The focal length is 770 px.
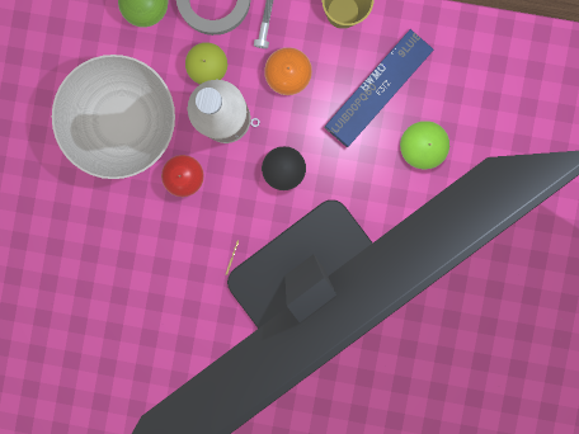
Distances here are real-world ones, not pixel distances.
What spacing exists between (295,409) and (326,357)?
1.711 ft

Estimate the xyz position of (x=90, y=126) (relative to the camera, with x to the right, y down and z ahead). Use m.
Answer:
(-0.307, -0.140, 1.173)

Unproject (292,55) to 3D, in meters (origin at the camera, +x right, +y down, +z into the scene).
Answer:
(0.005, -0.236, 1.119)

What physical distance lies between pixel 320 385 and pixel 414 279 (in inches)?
20.33

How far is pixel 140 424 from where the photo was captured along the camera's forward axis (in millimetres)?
1043

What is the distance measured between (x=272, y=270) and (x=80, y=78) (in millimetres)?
411

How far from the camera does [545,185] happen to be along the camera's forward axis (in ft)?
2.372

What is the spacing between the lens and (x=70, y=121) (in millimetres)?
1150

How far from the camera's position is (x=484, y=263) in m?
1.201

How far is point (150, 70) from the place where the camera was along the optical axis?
1113 millimetres

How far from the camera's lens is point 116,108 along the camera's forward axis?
3.856 ft

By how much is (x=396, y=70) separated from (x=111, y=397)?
0.667 m

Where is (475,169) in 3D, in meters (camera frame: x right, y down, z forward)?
(0.252, -0.065, 1.061)

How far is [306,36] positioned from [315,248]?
326 millimetres

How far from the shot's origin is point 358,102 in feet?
3.765

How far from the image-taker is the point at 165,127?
3.791ft

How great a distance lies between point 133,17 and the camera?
1.115 m
